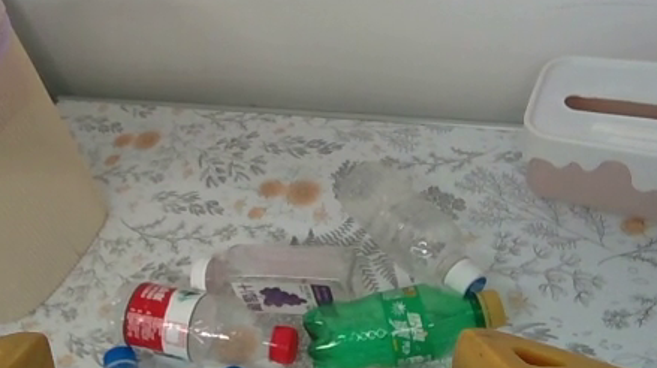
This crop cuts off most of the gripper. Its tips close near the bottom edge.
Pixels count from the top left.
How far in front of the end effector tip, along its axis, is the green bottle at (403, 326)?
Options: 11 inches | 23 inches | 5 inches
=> 11 inches
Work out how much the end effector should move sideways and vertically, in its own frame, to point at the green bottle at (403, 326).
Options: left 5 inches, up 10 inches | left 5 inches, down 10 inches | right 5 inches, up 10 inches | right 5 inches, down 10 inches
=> right 5 inches, down 10 inches
